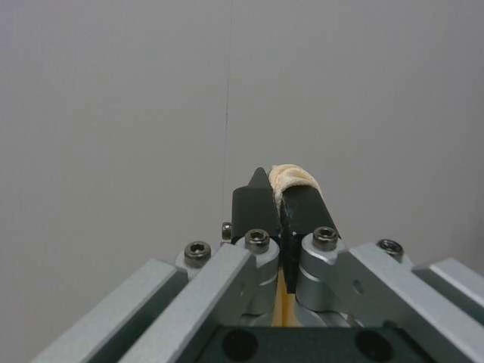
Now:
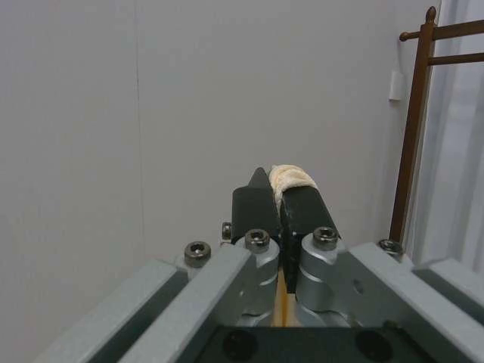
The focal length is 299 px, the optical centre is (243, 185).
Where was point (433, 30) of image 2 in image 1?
out of view
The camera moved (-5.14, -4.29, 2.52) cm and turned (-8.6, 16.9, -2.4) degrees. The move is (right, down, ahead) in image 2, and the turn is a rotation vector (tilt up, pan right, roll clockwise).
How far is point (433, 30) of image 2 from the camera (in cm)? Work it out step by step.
In image 1: out of view, so can't triangulate
Depth by eye ≈ 86.5 cm
